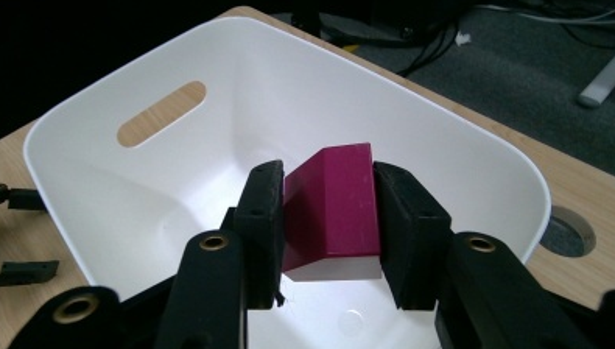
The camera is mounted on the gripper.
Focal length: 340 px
The distance between the lens and pixel (72, 139) is 22.9 cm.
The camera sees pixel (136, 139) at a depth of 40.5 cm.
The camera is separated from pixel (581, 91) by 125.8 cm.
The distance between the lens and pixel (355, 41) is 152.7 cm.
Pixel (372, 341) is at a depth of 24.9 cm.
Measured from the camera, pixel (491, 228) is 19.7 cm away.
The vector from pixel (372, 341) to pixel (201, 133) has a length of 22.8 cm.
The scene depth at pixel (201, 133) is 31.3 cm.
